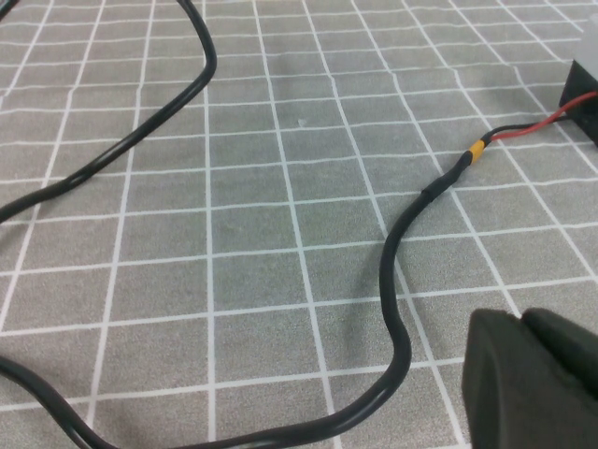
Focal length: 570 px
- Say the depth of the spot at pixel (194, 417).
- It's roughly 9 inches from the lens.
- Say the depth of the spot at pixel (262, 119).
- It's roughly 16 inches from the lens.
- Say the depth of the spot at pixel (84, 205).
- It's roughly 13 inches from the lens.
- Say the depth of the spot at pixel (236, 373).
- It's roughly 10 inches from the lens.
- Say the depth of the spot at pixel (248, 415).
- It's roughly 9 inches from the lens.
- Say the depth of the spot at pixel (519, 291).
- It's roughly 11 inches from the lens.
